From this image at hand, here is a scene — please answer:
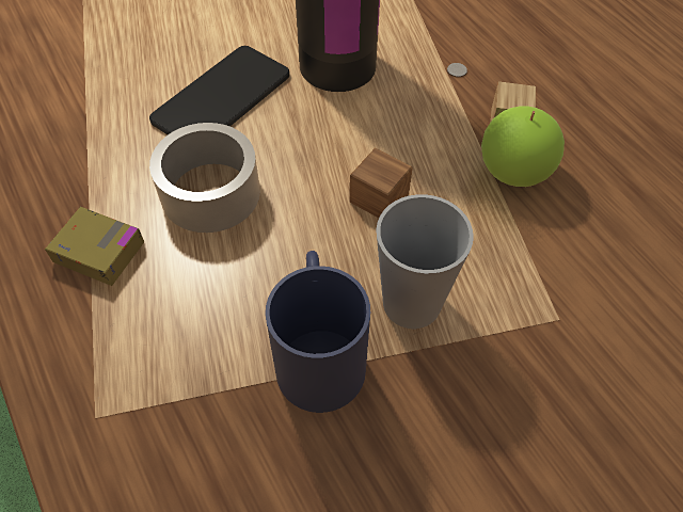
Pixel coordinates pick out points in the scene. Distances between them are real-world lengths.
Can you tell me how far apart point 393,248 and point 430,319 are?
2.78 inches

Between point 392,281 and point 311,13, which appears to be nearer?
point 392,281

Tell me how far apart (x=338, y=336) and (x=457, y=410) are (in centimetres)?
11.6

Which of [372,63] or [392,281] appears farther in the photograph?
[372,63]

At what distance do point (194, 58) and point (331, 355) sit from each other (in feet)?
1.521

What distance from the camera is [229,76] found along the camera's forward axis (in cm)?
75.7

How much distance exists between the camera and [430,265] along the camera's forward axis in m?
0.593

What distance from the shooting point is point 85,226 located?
624mm

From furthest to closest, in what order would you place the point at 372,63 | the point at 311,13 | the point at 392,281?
the point at 372,63 > the point at 311,13 > the point at 392,281

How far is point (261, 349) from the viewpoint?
0.581m

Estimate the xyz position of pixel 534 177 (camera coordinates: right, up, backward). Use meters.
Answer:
(0.183, 0.075, -0.642)

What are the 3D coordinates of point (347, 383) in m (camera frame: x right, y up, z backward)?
(0.005, -0.097, -0.518)

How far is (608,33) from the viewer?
0.819 meters

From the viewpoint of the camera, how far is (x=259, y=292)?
2.008 feet

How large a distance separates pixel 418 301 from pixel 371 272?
9.3 cm

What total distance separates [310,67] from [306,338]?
0.320m

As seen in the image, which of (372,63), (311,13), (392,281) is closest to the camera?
(392,281)

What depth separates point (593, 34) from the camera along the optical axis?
0.818 meters

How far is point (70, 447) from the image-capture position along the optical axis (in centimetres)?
53.5

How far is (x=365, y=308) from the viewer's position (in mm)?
494

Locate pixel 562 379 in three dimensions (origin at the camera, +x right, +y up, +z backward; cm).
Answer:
(18.6, -10.4, -56.7)

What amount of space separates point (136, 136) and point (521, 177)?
395 millimetres
